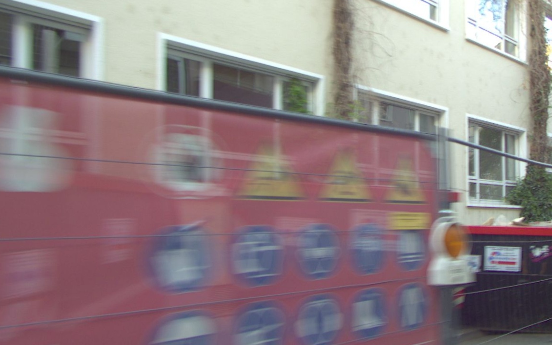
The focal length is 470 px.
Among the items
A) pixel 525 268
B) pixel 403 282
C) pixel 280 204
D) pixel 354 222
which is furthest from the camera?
pixel 403 282

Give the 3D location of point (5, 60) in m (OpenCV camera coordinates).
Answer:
(-0.82, -0.33, 1.61)

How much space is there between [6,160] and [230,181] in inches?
28.6

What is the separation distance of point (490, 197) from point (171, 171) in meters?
13.4

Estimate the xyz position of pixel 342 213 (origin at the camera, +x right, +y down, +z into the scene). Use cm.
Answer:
(31, 19, 220)

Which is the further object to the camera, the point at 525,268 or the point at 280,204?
the point at 525,268

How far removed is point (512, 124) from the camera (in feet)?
39.4

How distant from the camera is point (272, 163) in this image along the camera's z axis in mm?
2048

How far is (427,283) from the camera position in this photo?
9.72 m

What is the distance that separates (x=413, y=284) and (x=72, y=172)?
902 cm

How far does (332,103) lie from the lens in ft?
26.7

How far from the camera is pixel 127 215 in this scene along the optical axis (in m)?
1.74

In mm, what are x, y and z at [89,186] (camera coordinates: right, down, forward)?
(-630, 50, 1722)

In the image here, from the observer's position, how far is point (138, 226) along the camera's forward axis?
5.69 ft

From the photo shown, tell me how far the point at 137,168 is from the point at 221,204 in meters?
0.35

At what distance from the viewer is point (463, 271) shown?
5.64m

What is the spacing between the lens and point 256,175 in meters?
2.04

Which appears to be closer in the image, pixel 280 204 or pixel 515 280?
pixel 280 204

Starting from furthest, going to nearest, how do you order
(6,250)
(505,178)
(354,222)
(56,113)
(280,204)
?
(505,178) > (354,222) > (280,204) > (56,113) > (6,250)

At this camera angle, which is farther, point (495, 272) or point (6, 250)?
point (495, 272)

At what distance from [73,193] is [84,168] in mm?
91

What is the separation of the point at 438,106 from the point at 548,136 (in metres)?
4.33

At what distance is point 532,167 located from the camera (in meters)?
12.3
